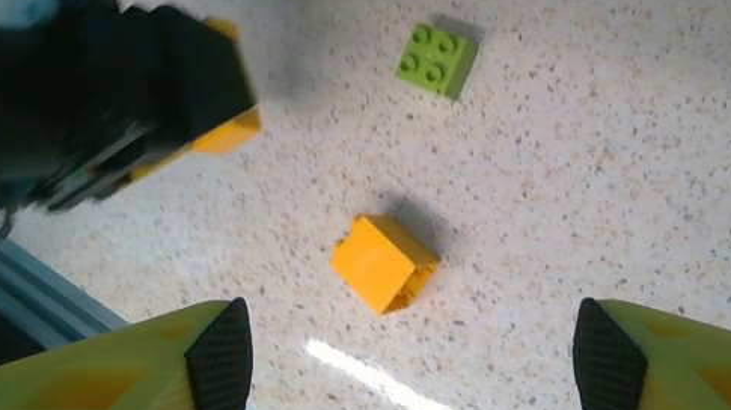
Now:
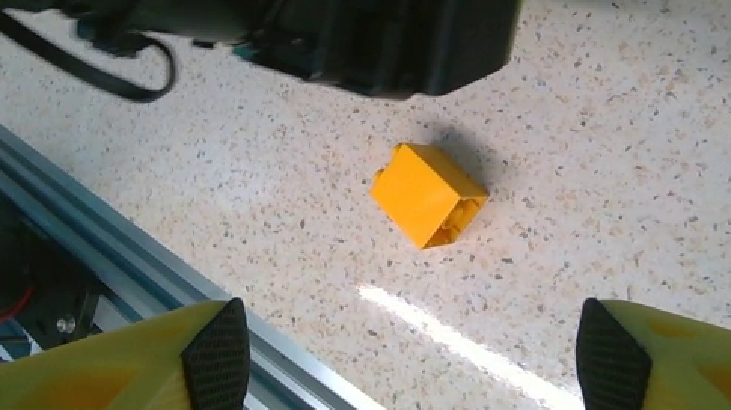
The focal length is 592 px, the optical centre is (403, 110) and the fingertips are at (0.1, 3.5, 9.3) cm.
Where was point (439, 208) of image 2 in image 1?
[396, 275]
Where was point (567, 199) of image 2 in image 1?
[512, 265]
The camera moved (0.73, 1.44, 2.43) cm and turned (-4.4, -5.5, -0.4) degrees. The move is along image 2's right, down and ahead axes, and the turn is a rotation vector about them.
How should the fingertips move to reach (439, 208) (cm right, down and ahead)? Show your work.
Match in image 1: (396, 275)
Lens distortion: small, but there's too little parallax to triangulate reliably
Depth ≈ 26.0 cm
Right of the camera = (x − centre x) × depth / focal length = (439 − 403) × 26.0 / 592 = 1.6 cm
Down from the camera = (y − centre y) × depth / focal length = (208 − 110) × 26.0 / 592 = 4.3 cm
From the fingertips = (right, down, depth) − fingertips = (1.6, 4.3, 26.0) − (0.1, 3.5, 9.3) = (1.5, 0.8, 16.7) cm
Would closing now pinch that exact spot? no
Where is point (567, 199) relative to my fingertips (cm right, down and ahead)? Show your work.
Match in image 1: (512, 265)
Lens distortion: small
With the camera's turn undone = (512, 265) rotated by (4.4, 5.5, 0.4) degrees = (569, 221)
Shift in y = 221 − 199 = 22 px
Pixels from centre = 221 − 110 = 111 px
Depth = (focal length × move down − pixels from centre × move ahead) / shift = (592 × 1.44 − 111 × 2.43) / 22 = (852.48 − 269.73) / 22 = 582.75 / 22 = 26.5 cm
Right of the camera = (x − centre x) × depth / focal length = (567 − 403) × 26.5 / 592 = 7.3 cm
Down from the camera = (y − centre y) × depth / focal length = (199 − 110) × 26.5 / 592 = 4.0 cm
From the fingertips = (right, down, depth) − fingertips = (7.3, 4.0, 26.5) − (0.1, 3.5, 9.3) = (7.2, 0.5, 17.2) cm
Would closing now pinch that exact spot? no
